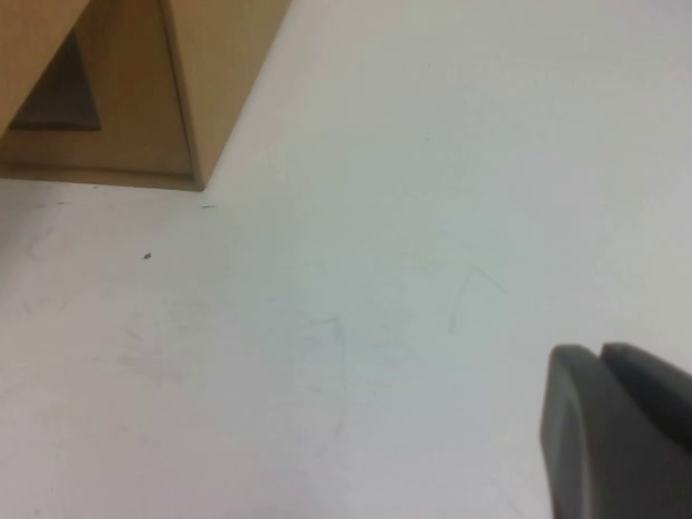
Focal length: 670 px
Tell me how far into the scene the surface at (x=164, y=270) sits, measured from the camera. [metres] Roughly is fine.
0.33 metres
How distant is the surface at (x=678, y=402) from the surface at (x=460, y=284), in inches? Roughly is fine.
9 inches
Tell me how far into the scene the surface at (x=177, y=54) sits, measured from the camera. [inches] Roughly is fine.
13 inches
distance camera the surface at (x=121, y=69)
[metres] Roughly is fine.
0.34 metres
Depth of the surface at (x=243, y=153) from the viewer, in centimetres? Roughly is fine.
41 centimetres
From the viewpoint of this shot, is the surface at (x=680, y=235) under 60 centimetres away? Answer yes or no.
yes
